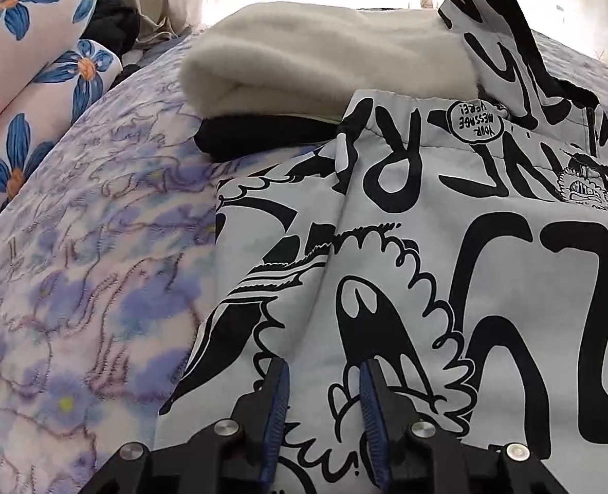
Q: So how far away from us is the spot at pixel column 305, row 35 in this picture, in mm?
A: 259
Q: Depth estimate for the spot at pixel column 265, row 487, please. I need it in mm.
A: 59
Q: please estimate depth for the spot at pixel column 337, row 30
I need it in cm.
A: 26.1
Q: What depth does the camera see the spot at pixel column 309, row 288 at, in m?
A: 0.133
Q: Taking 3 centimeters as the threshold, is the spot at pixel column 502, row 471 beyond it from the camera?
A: yep
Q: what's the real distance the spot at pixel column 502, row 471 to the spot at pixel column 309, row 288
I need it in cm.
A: 10.1
